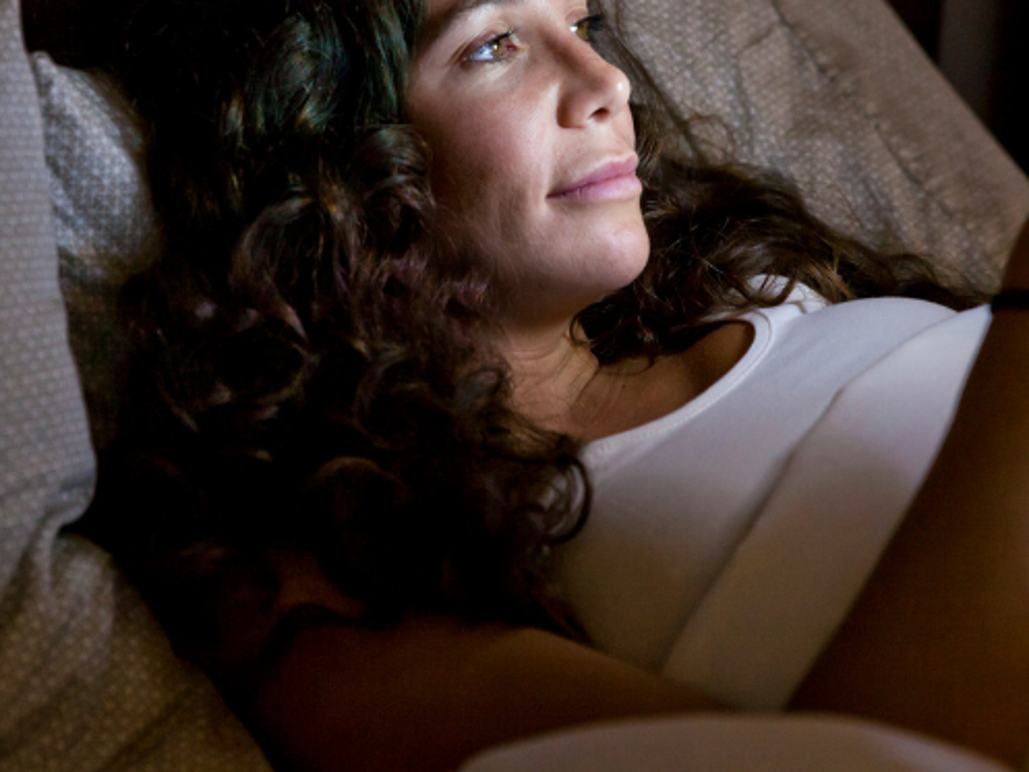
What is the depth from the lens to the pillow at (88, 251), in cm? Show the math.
Edge pixels: (46, 53), (98, 448)
Real size across the line of sight ≈ 24.1 cm
Size in pixels = √((98 - 46)² + (448 - 53)²) = 398 px
Focal length ≈ 1600 px
Depth = focal length × real size / size in pixels = 1600 × 24.1 / 398 = 96.9 cm
